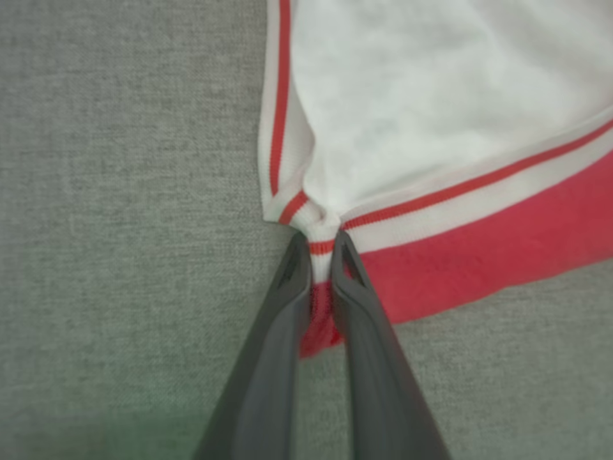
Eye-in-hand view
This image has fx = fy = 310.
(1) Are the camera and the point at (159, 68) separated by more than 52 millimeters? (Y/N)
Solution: Y
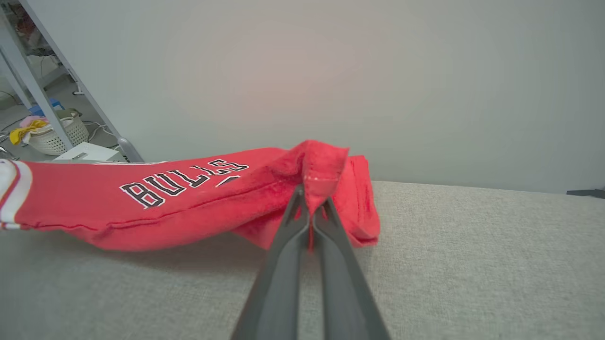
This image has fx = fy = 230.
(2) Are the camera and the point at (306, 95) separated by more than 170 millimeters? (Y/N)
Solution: Y
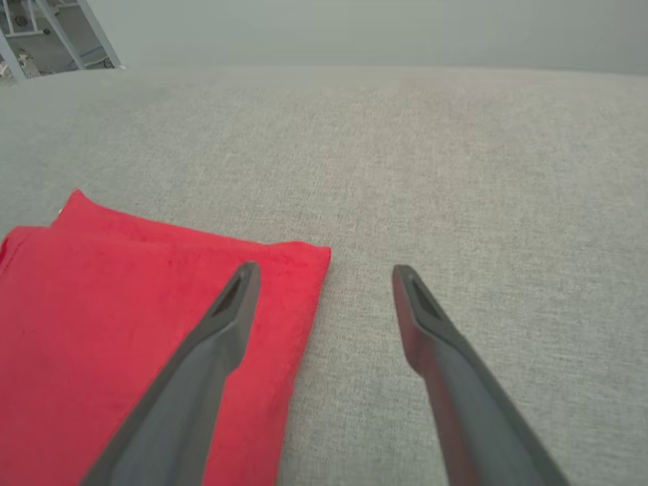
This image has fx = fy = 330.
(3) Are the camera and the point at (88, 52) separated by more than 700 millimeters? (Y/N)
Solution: Y
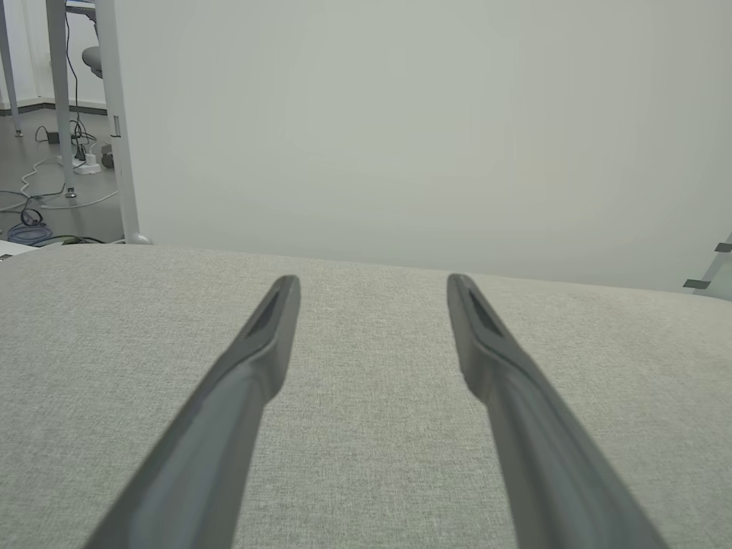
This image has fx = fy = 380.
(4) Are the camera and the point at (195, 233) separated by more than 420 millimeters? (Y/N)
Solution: Y
